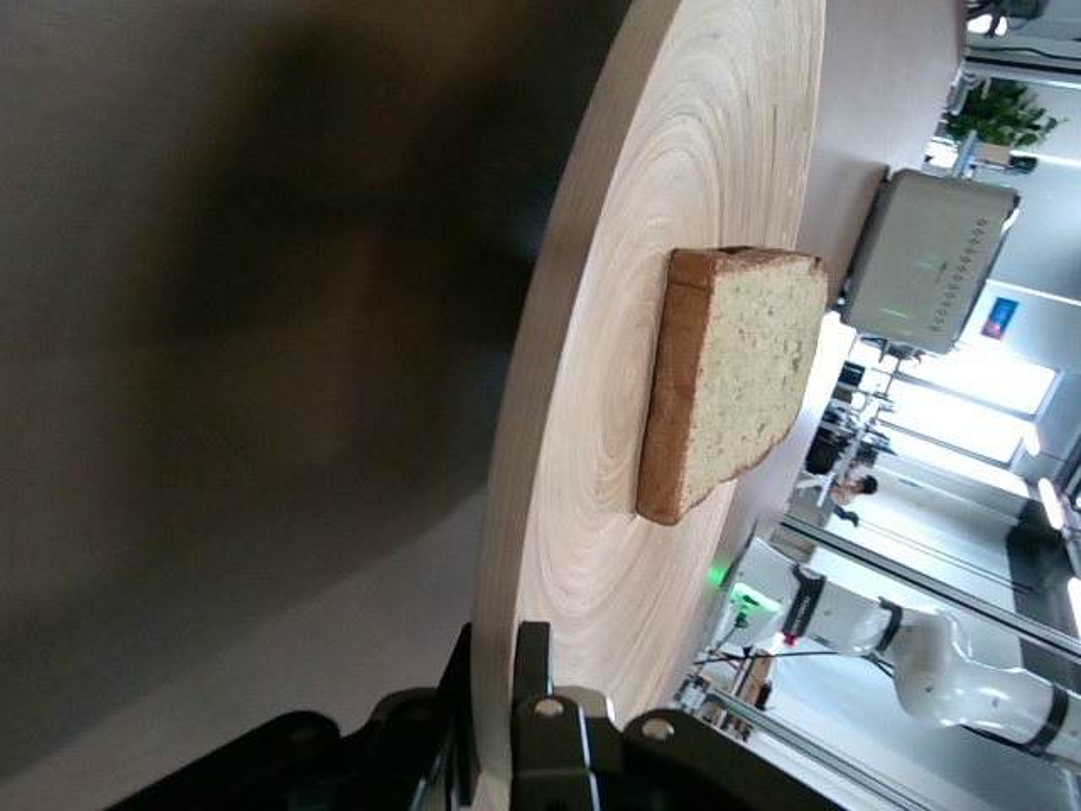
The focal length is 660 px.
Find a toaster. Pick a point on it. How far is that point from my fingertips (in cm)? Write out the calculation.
Where the fingertips would meet: pixel (504, 660), depth ≈ 16.4 cm
Toaster: pixel (934, 235), depth ≈ 92.0 cm
Forward = object depth - fingertip depth = 92.0 - 16.4 = 75.6 cm
Right of the fingertips ≈ 56.2 cm
Down from the fingertips ≈ -31.4 cm
Distance = sqrt(forward^2 + right^2 + down^2) = sqrt(75.6^2 + 56.2^2 + (-31.4)^2) = 99.3 cm
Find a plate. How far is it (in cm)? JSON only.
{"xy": [674, 201], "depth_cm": 17.8}
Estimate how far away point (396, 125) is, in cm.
14.7
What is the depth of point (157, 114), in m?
0.10
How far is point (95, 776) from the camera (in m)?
0.14
